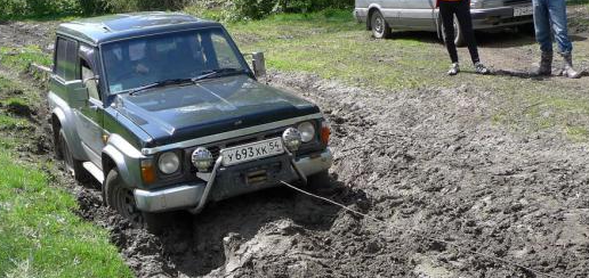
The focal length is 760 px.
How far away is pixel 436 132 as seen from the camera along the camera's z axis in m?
8.64

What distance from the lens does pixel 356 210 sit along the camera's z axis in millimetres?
6604

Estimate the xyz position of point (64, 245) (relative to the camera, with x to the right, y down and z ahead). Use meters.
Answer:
(-1.82, 0.85, 5.92)

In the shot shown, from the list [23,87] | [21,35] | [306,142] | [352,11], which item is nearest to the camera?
[306,142]

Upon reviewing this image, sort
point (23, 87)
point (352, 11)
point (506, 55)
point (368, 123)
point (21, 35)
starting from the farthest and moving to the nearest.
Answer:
point (21, 35) > point (352, 11) > point (23, 87) > point (506, 55) > point (368, 123)

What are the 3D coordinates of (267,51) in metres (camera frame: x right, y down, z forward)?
(-0.59, -1.93, 16.71)

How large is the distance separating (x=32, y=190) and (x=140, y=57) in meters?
1.77

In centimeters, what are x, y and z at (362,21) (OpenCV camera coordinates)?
(157, -275, 1770)

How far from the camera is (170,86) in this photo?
724 cm

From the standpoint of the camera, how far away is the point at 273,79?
1360 cm

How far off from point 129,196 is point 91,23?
2.44 m

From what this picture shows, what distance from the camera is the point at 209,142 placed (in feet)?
20.4

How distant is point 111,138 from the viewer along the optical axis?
6.82m

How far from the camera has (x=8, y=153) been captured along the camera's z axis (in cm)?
926

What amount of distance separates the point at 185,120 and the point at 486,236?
257 centimetres

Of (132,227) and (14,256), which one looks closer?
(14,256)

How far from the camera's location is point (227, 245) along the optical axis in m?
6.26

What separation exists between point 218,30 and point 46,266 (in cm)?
323

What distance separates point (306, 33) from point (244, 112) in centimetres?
1364

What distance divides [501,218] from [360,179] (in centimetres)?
209

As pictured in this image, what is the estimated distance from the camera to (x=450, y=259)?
536cm

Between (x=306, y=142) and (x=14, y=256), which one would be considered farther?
(x=306, y=142)
